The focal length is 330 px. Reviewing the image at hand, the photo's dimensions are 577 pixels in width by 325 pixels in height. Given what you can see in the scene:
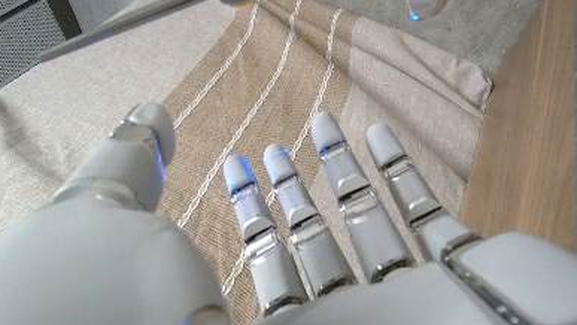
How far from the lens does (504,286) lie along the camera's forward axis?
64mm

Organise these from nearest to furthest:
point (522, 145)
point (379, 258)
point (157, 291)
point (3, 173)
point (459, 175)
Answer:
point (157, 291) → point (379, 258) → point (522, 145) → point (3, 173) → point (459, 175)

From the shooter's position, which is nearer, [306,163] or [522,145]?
[522,145]

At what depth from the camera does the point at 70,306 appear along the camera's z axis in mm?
45

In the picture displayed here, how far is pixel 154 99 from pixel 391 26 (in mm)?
587

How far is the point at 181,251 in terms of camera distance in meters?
0.06

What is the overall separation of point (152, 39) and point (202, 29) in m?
0.11

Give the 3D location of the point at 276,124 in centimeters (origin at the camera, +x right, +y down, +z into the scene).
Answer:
(-2.2, -6.4, 64.8)

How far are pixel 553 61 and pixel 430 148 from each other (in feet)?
0.77

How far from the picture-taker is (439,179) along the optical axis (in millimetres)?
609

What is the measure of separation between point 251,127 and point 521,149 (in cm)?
43.3

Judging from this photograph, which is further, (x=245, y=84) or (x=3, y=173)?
(x=245, y=84)

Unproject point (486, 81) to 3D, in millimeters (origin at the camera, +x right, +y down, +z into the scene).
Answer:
(443, -163, 752)

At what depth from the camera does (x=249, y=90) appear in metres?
0.70

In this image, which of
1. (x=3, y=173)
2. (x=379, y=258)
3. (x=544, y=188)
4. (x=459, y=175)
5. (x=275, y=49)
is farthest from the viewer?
(x=275, y=49)

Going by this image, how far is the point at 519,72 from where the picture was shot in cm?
61.7

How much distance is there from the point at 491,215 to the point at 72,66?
78.0 cm

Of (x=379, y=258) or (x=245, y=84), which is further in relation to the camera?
(x=245, y=84)

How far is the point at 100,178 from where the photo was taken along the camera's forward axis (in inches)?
3.19

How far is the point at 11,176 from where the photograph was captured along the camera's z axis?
1.664 ft

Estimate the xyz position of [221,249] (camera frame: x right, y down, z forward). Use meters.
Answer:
(-0.101, 0.123, 0.492)

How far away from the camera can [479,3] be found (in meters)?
0.74

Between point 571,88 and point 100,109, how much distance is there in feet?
2.35
